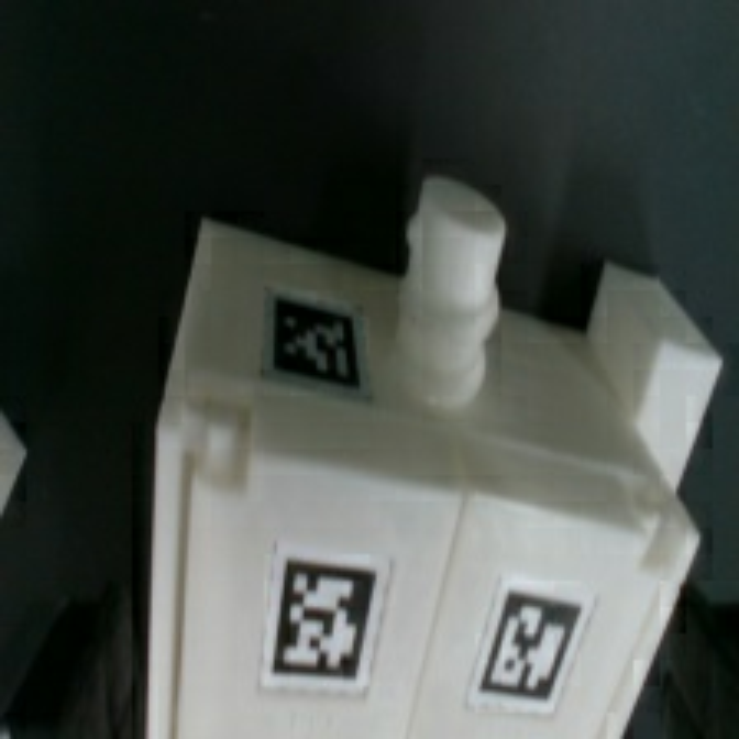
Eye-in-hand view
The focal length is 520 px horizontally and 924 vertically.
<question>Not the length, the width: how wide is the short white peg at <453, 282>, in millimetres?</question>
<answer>23</answer>
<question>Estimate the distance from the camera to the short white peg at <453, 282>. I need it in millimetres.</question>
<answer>118</answer>
